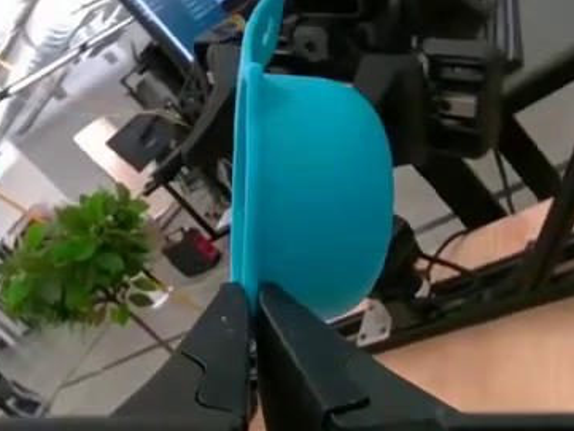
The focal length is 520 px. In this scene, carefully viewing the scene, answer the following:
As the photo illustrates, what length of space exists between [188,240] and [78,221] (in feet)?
13.202

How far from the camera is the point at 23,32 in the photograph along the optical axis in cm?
428.9

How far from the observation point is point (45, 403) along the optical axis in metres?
3.681

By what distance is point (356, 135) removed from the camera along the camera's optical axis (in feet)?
0.392

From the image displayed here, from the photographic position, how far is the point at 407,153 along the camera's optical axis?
263 millimetres

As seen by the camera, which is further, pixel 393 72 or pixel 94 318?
pixel 94 318

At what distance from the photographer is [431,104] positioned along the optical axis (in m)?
0.268

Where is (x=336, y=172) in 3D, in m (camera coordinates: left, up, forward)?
(-0.010, 0.009, 0.114)

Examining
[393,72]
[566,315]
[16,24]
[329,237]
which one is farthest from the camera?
[16,24]

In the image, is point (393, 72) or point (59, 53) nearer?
point (393, 72)

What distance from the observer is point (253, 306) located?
0.093 metres

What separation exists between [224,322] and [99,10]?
535.0 cm

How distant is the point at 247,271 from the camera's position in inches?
4.03

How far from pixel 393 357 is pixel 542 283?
193 millimetres

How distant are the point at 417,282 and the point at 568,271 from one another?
157 mm

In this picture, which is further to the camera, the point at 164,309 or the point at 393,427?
the point at 164,309

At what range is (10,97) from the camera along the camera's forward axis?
426.1 cm

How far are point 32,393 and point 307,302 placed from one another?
156.48 inches

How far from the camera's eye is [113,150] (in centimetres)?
457.3

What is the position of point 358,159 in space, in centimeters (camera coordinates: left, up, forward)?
(-1.5, 1.2, 11.7)

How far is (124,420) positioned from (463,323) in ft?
2.075

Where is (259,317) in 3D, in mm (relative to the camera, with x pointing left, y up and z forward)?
(5, -18, 91)

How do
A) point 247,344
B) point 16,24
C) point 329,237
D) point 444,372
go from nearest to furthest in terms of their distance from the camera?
point 247,344, point 329,237, point 444,372, point 16,24
